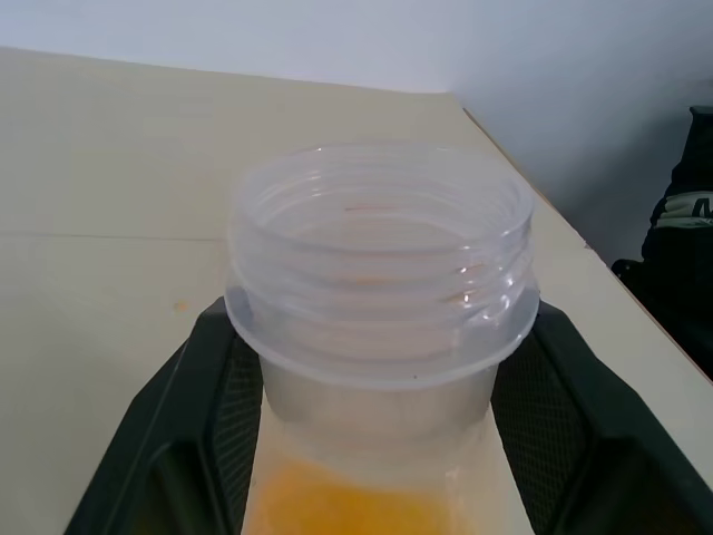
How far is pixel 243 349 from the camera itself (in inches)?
2.73

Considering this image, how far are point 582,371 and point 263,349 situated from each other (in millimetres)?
48

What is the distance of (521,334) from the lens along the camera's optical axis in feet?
0.231

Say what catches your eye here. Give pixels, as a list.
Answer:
- jar (382, 290)

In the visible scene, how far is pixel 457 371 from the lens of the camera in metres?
0.065

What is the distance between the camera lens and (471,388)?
0.069 metres

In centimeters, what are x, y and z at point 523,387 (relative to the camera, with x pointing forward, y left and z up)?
(7.3, -2.9, -2.0)

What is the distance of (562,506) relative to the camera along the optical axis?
64mm

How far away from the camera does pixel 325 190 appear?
9.0 centimetres

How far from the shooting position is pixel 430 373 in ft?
0.211

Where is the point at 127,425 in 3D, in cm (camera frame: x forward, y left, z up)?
(5.9, 3.0, -2.2)

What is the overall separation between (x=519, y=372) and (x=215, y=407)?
0.049 metres

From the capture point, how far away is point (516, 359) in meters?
0.074

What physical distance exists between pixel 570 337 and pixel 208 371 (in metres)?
0.056
